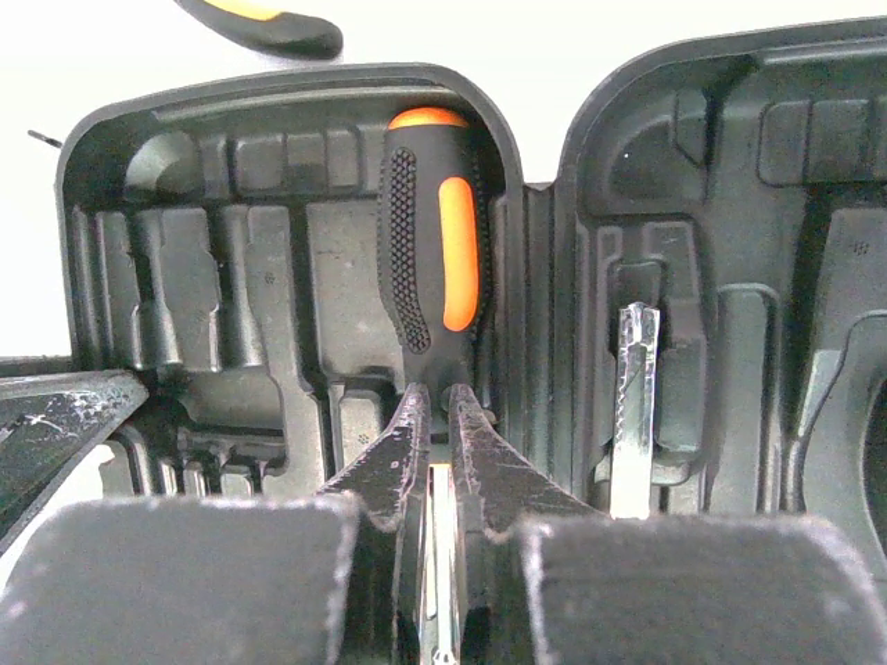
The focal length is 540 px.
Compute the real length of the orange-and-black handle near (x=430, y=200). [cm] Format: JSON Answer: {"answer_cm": 7}
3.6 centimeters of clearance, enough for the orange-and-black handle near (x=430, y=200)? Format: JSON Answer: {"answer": true}
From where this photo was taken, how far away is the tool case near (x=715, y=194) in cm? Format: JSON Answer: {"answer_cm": 13}
